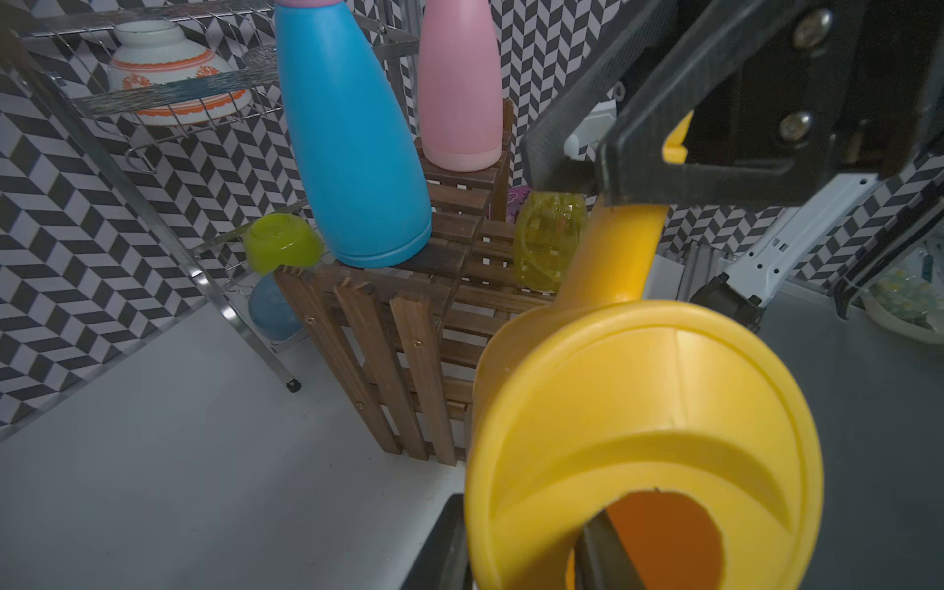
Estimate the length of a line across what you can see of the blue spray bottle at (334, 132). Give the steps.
Physical size: about 6.9 cm
Opposite edges: (292, 146), (401, 112)
Size in pixels = sqrt((401 - 292)^2 + (146 - 112)^2) = 114 px
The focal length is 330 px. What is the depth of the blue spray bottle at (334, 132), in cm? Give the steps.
Distance from the camera = focal length * physical size / size in pixels = 330 * 6.9 / 114 = 20.0 cm
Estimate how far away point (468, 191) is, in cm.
31.4
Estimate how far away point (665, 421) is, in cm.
7.3
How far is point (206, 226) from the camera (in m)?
0.539
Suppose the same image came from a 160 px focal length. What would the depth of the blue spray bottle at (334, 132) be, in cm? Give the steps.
Distance from the camera = focal length * physical size / size in pixels = 160 * 6.9 / 114 = 9.7 cm
